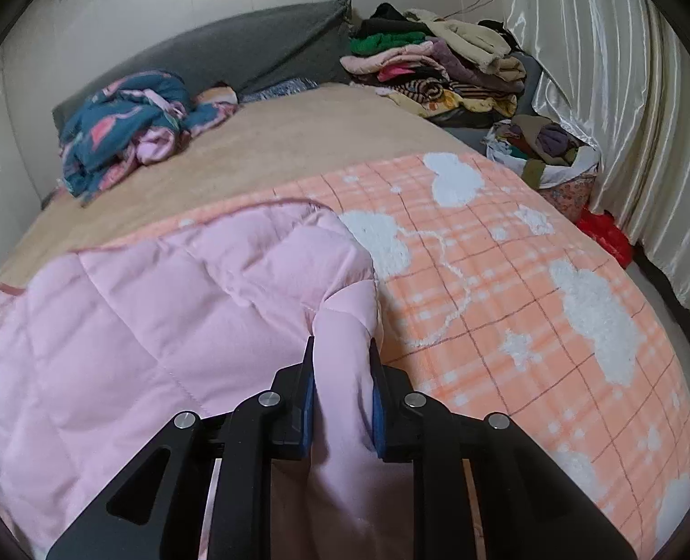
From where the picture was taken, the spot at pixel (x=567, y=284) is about 0.215 meters away.
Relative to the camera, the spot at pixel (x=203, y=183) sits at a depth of 0.472 meters.
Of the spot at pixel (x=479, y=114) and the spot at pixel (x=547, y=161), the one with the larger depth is the spot at pixel (x=479, y=114).
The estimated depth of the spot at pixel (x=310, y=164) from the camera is 0.459 meters.
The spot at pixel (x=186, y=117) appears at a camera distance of 0.834 meters.
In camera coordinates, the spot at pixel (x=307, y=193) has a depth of 0.383 meters.
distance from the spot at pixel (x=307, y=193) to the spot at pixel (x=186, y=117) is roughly 0.903 meters
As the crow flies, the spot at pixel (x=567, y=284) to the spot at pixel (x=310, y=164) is 0.432 meters.
